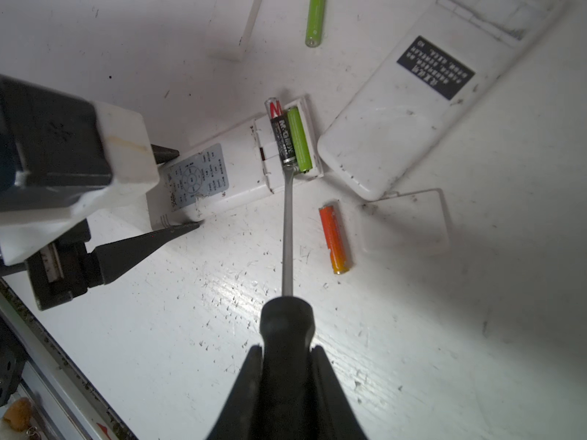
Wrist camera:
viewer distance to the larger white remote @ [411, 99]	14.1cm
viewer distance to the point at [310, 285]	17.4cm
viewer distance to the orange-red battery @ [335, 237]	16.1cm
viewer distance to the point at [529, 368]	13.3cm
viewer distance to the point at [4, 249]	11.4cm
viewer distance to the point at [131, 254]	15.5cm
